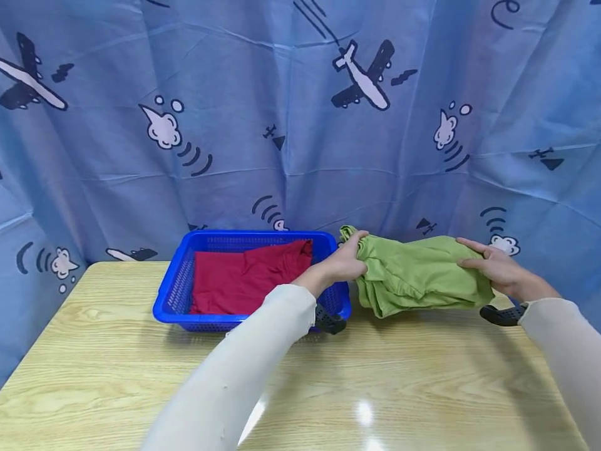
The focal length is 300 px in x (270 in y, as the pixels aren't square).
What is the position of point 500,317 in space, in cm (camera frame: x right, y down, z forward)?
(30.4, 15.5, 46.3)

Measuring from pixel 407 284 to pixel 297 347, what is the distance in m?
0.26

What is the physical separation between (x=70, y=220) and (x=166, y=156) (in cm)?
30.6

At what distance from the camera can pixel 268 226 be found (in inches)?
28.85

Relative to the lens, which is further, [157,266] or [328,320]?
[157,266]

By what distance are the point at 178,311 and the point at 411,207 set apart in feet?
1.91

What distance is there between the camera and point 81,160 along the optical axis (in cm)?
60.4

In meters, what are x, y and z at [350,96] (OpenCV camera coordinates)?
(0.097, -0.277, 0.582)

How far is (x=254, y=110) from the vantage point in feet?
1.88

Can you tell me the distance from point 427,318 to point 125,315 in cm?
64.3

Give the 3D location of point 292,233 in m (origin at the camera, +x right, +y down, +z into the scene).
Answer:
(-0.020, 0.021, 0.720)

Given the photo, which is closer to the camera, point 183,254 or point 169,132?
point 169,132

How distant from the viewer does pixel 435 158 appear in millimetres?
670

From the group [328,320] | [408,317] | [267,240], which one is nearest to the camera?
[328,320]

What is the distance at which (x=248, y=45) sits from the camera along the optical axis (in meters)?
0.51

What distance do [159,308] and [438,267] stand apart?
20.58 inches

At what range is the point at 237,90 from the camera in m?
0.55

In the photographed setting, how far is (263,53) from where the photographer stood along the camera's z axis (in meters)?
0.51

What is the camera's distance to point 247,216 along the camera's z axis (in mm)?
719

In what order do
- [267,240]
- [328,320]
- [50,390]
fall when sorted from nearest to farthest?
1. [328,320]
2. [50,390]
3. [267,240]

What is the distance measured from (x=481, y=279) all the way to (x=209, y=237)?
1.892 ft

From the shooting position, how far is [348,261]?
0.48 m
